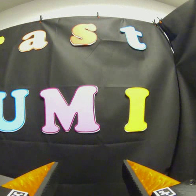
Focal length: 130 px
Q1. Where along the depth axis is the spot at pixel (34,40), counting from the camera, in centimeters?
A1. 80.8

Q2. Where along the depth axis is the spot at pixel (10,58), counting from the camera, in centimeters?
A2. 76.8

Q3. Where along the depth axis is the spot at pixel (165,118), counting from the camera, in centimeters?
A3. 74.5

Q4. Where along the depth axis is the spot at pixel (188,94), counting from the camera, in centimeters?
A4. 71.2

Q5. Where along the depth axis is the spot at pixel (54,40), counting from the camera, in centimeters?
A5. 82.0

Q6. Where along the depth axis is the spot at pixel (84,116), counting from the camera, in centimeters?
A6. 72.2

